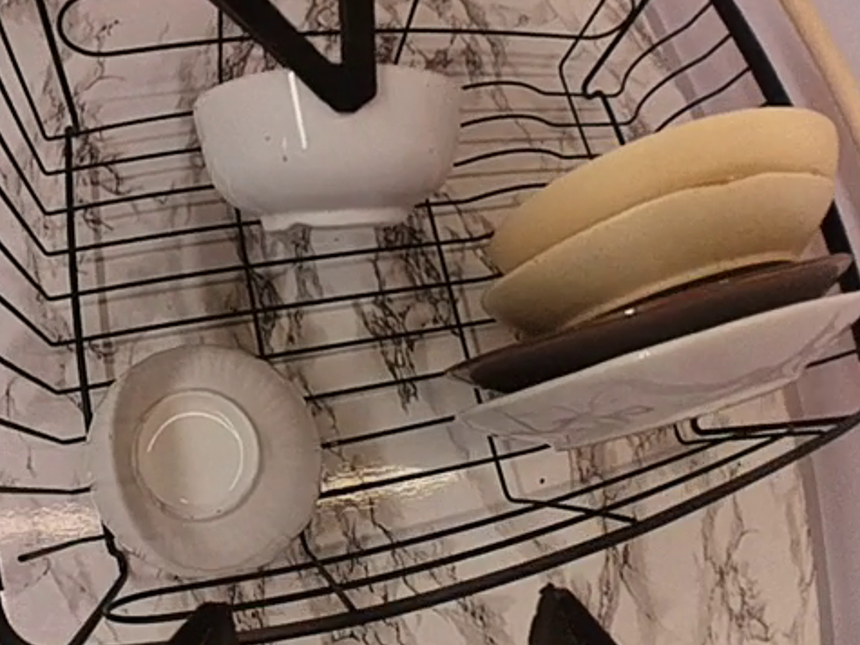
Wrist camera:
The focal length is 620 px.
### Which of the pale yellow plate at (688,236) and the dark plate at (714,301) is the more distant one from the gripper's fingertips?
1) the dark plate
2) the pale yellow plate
2

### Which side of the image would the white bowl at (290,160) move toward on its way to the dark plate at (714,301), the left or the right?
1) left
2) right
2

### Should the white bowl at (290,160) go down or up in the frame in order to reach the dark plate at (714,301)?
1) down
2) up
1

